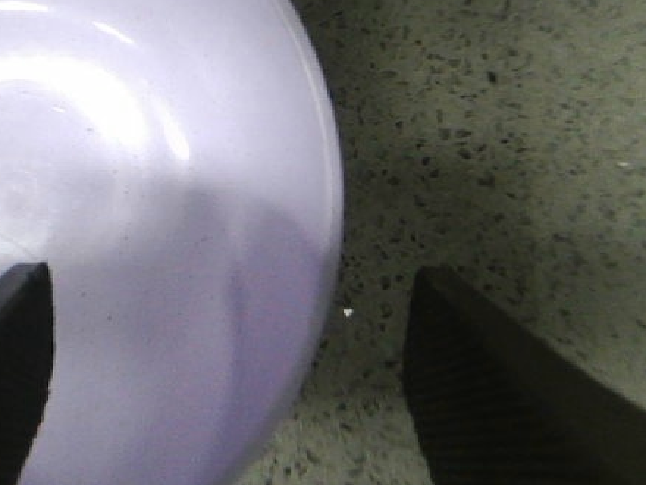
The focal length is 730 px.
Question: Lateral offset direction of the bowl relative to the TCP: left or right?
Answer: left

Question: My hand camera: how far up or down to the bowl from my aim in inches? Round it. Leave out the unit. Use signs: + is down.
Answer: -1

